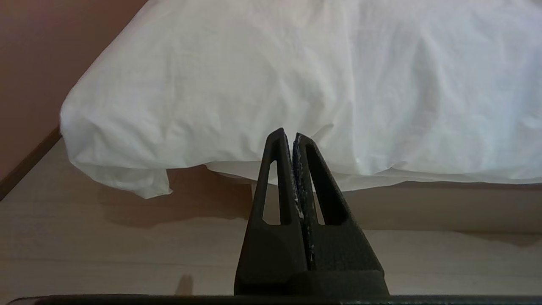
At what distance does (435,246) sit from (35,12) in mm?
1577

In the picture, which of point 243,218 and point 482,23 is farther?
point 243,218

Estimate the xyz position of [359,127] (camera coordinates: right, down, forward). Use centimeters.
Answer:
(12.4, -3.8, 39.0)

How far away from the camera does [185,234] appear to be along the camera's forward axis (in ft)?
2.644

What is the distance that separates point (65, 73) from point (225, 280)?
109.9cm

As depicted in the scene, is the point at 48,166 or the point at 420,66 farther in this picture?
the point at 48,166

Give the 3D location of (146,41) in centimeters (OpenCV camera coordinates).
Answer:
(-19.3, -17.3, 41.5)

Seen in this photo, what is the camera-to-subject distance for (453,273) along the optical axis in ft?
2.372

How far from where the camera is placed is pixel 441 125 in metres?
0.386

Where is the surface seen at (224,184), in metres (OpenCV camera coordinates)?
(-0.164, 0.105, 0.934)

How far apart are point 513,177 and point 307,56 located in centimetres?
40.8

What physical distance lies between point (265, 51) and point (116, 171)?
0.318 metres

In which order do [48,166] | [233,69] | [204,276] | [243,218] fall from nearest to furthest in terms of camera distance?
[233,69] → [204,276] → [243,218] → [48,166]

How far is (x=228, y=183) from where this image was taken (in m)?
0.937

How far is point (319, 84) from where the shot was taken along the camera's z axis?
35.4 centimetres

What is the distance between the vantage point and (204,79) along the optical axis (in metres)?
0.387

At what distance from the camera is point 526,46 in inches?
14.95

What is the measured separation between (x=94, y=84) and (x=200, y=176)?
58.4 centimetres

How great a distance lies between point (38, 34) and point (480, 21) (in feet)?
4.472

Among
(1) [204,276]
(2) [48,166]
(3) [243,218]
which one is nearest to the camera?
(1) [204,276]

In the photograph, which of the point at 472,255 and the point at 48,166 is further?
the point at 48,166

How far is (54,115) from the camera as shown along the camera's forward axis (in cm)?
109.7

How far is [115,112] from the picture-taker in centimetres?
39.5
